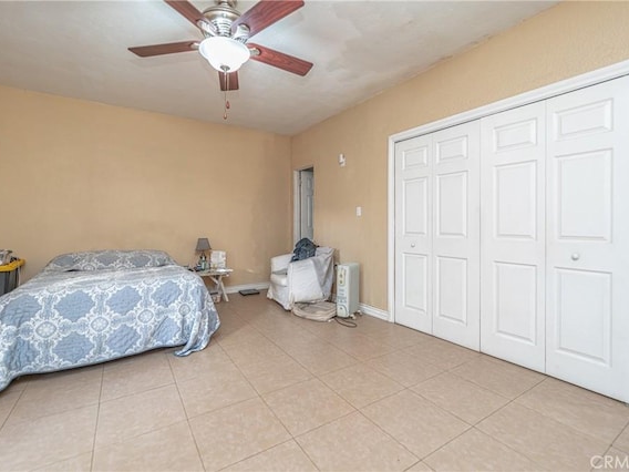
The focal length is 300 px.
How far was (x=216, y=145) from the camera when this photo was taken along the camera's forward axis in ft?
15.2

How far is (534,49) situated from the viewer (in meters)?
2.21

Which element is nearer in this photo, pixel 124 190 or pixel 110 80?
pixel 110 80

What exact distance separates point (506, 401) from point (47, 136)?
5.24 m

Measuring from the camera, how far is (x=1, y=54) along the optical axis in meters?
2.68

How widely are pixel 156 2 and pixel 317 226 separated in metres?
3.18

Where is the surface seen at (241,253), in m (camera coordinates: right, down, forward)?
(-1.21, 0.28, 4.92)

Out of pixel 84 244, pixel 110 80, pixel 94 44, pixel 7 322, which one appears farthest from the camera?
pixel 84 244

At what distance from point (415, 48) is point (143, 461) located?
11.2 ft

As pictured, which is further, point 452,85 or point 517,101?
point 452,85

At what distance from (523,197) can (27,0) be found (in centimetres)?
386

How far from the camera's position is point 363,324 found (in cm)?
337

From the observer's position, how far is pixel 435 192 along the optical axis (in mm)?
2944

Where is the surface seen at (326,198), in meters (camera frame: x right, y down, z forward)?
(0.17, -0.56, 4.41)

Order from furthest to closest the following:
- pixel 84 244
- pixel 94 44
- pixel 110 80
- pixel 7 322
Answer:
pixel 84 244
pixel 110 80
pixel 94 44
pixel 7 322

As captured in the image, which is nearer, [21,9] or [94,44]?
[21,9]

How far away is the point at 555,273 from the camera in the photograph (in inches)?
84.9

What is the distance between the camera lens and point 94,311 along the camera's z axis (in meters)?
2.28

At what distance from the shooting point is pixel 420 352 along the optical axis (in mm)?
2621

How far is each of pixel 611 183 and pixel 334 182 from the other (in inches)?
113

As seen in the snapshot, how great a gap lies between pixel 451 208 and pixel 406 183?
0.59 meters

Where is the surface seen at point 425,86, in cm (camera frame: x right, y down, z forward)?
(111, -149, 297)

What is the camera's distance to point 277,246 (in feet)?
17.3
